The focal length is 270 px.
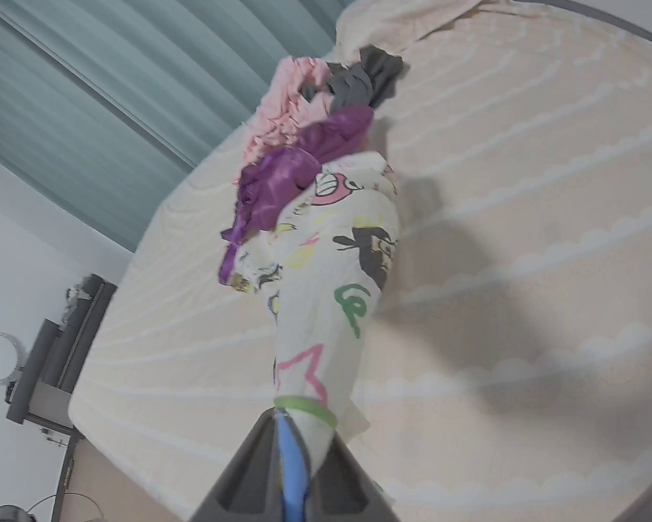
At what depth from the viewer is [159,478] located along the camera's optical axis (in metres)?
0.287

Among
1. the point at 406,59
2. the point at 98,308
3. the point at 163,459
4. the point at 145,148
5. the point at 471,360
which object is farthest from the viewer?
the point at 98,308

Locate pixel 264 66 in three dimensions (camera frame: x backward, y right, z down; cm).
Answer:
(-124.9, -29.6, -104.7)

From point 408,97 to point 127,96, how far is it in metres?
1.791

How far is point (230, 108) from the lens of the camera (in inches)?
56.21

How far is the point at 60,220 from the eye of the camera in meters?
1.940

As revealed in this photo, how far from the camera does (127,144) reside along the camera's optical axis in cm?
154.1

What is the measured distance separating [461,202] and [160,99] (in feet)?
5.964

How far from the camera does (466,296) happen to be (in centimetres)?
21.1

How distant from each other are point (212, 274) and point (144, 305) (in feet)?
1.361

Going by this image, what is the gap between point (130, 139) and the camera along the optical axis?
151.5 centimetres

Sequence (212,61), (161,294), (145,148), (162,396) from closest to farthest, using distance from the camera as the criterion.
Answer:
(162,396) < (161,294) < (212,61) < (145,148)

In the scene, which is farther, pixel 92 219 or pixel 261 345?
pixel 92 219

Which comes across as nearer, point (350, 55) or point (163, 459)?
point (163, 459)

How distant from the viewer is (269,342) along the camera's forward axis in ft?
1.033

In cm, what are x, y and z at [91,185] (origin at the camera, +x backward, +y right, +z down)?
(-179.5, -201.0, -68.4)

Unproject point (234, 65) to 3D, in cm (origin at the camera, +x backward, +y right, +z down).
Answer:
(-123.1, -46.0, -106.6)

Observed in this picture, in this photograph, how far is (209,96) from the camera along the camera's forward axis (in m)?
1.356

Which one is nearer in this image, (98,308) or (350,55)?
(350,55)

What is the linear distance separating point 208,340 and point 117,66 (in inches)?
71.02

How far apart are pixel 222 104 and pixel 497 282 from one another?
169.6cm

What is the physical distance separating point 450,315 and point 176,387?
0.423m

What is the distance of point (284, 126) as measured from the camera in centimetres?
51.6
